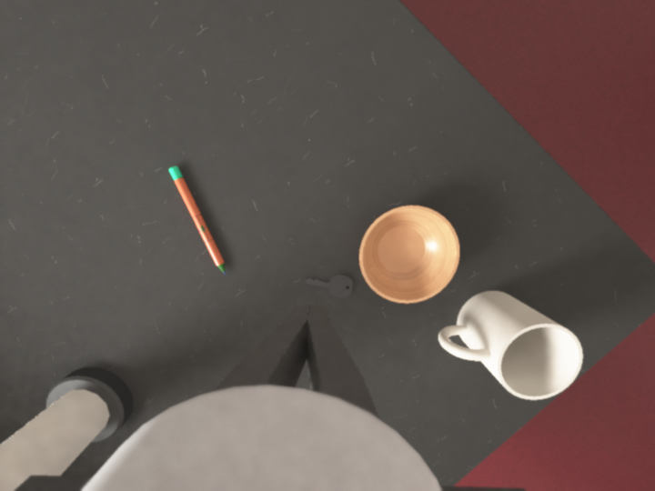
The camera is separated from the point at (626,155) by 88.4 centimeters.
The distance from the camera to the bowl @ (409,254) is 31.2 centimeters.
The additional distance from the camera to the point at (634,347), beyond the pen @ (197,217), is 71.5 centimeters.
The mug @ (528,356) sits 30.3 centimeters from the camera.
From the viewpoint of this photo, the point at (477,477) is 112.6 centimeters away.
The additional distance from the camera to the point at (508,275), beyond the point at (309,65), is 4.3 centimeters.
